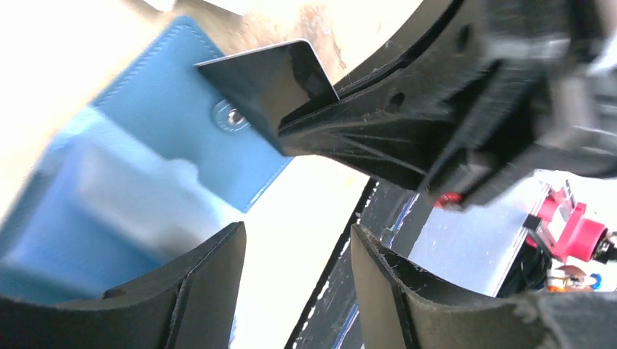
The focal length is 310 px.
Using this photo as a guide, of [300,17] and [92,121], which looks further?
[300,17]

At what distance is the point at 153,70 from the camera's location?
5.76 inches

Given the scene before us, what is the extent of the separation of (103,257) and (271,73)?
0.414ft

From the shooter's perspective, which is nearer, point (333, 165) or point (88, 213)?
point (88, 213)

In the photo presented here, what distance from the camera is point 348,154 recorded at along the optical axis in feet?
0.535

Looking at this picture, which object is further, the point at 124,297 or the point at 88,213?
the point at 88,213

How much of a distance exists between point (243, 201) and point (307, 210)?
0.058 meters

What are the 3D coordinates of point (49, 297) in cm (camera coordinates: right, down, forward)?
(-12.6, 5.8, 14.8)

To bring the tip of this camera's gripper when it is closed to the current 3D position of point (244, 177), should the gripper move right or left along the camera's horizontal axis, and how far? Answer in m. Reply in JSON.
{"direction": "left", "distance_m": 0.035}

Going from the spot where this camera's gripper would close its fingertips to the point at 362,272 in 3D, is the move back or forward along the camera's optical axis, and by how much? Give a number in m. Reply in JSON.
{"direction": "back", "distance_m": 0.042}

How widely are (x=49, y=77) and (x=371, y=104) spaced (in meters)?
0.129

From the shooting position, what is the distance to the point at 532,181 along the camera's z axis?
0.583 meters

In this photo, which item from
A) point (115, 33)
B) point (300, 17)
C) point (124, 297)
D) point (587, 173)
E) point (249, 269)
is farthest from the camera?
point (249, 269)

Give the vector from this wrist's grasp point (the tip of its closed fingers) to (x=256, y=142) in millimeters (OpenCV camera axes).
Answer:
(-27, -46, 45)

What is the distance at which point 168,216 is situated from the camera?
0.173m

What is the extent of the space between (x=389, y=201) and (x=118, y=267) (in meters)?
0.225

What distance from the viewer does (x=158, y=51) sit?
145 mm

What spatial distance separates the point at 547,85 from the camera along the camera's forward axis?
3.11 inches

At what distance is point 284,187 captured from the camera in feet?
0.722

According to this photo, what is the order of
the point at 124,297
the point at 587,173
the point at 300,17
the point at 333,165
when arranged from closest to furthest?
the point at 124,297, the point at 587,173, the point at 300,17, the point at 333,165

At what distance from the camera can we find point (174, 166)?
167mm

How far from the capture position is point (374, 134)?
14.2cm

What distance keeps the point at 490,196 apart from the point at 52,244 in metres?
0.194

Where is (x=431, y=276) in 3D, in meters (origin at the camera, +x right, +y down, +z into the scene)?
(0.032, 0.027, 0.084)

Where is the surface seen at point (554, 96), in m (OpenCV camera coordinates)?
(0.060, -0.020, 0.077)

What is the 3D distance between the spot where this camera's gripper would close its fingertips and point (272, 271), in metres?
0.105

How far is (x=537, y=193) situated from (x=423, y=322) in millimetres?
728
